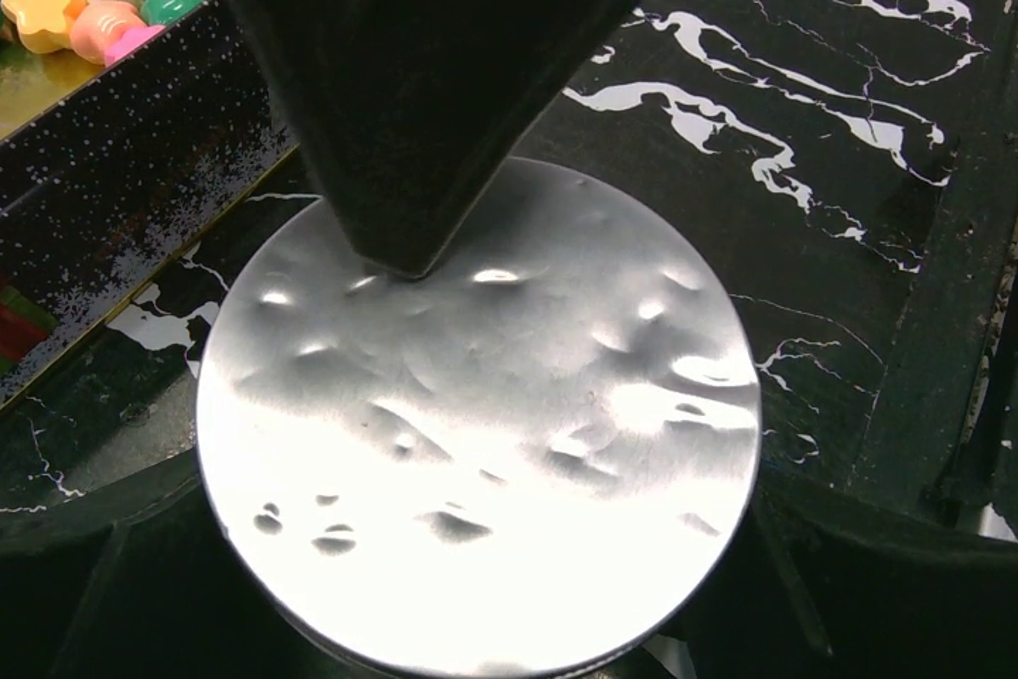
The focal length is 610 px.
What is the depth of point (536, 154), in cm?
19.4
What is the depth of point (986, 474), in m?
0.156
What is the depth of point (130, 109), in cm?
13.7
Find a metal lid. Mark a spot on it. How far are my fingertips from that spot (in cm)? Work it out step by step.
Where the fingertips would meet: pixel (476, 418), depth ≈ 14.9 cm
Metal lid: pixel (478, 427), depth ≈ 8.4 cm
Ahead = object depth − fingertip depth = 8.4 − 14.9 = -6.5 cm
Right of the fingertips ≈ 0.1 cm
Down from the fingertips ≈ -0.6 cm
Total distance = √(ahead² + right² + down²) = √((-6.5)² + 0.1² + (-0.6)²) = 6.5 cm
